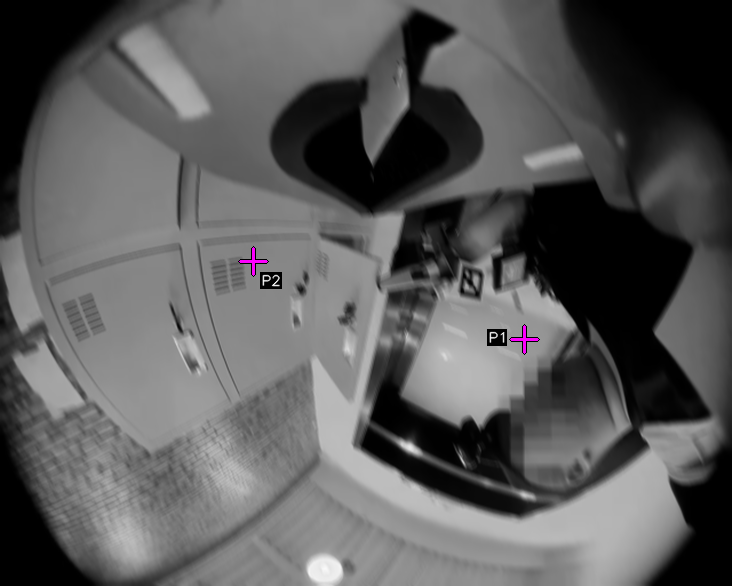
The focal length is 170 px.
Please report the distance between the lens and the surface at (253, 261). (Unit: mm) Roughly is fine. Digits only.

324

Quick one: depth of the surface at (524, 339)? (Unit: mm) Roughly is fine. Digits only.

637

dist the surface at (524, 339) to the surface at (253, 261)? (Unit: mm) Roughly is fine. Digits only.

1076

